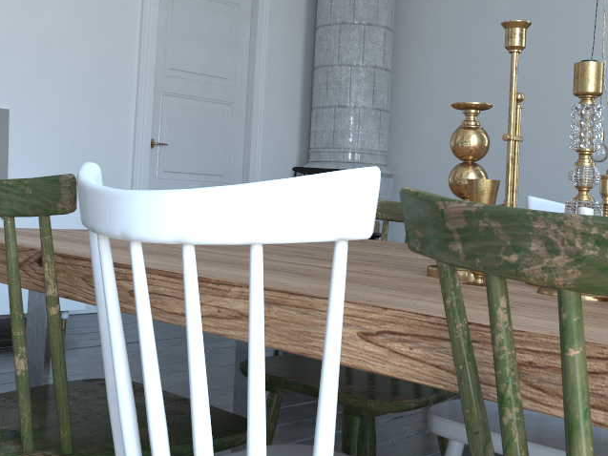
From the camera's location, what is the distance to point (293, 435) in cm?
292

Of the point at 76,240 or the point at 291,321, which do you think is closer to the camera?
the point at 291,321

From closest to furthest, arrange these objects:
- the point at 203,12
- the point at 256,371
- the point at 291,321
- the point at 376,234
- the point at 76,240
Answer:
the point at 256,371 → the point at 291,321 → the point at 76,240 → the point at 376,234 → the point at 203,12

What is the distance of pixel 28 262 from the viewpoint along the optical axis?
1228 millimetres

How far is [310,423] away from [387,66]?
12.8ft

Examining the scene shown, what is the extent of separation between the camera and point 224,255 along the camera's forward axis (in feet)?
4.46

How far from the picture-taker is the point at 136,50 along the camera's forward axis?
547 cm

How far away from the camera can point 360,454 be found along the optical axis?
1.66 m

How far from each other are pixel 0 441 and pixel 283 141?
543 cm

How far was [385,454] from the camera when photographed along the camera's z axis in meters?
2.79

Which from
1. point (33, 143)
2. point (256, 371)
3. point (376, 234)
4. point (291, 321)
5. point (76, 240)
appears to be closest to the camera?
point (256, 371)

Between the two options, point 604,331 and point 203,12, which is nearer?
point 604,331

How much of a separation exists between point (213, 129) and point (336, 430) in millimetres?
3468

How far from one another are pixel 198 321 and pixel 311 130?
579 cm

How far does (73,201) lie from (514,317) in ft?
1.88

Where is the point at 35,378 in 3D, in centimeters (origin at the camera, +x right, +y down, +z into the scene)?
(-55, 31, 171)

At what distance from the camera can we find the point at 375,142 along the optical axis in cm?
634

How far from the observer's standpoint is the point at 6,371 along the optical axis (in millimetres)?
3581

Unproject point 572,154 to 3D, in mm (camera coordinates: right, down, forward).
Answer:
(1782, -497, 5683)

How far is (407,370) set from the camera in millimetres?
760

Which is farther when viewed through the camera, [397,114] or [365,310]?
[397,114]

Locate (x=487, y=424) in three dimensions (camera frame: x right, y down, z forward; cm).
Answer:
(14, 15, 68)

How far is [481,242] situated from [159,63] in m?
5.32
